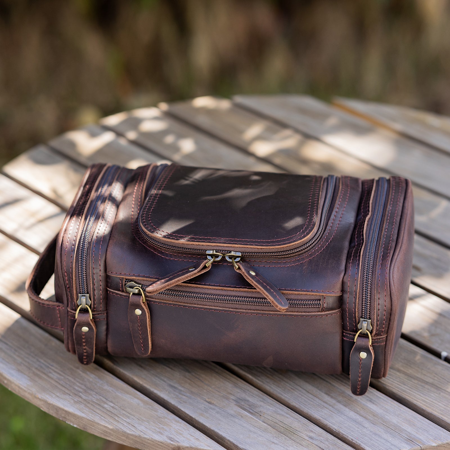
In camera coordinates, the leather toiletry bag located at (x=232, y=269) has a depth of 58.4 cm.
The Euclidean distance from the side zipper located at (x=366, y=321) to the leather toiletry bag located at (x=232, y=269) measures 10.1 cm.
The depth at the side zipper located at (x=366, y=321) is 57.5 cm.
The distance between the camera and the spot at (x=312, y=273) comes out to 57.6 cm.
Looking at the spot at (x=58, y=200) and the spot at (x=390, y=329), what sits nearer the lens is the spot at (x=390, y=329).
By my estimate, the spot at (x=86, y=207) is 62.9 cm from the camera.
